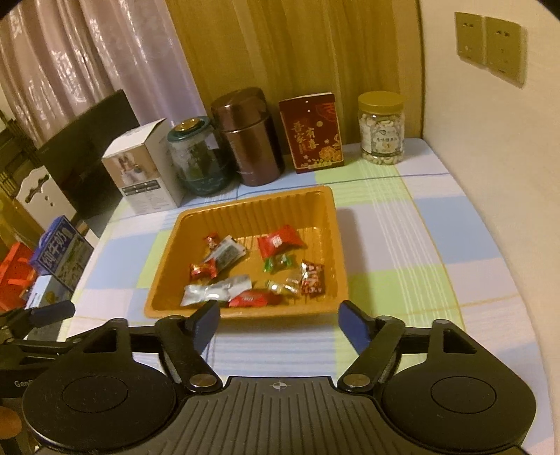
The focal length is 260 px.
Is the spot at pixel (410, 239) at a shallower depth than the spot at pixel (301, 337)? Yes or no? no
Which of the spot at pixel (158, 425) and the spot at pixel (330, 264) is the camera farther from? Looks like the spot at pixel (330, 264).
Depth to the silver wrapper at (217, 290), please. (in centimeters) Looks like 36.8 cm.
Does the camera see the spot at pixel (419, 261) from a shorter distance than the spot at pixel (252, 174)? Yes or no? yes
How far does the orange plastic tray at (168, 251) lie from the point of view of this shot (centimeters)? That's 39.0 cm.
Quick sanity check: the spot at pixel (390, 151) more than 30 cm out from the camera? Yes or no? yes
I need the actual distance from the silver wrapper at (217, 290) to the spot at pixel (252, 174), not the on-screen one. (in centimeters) They're about 27.1 cm apart.
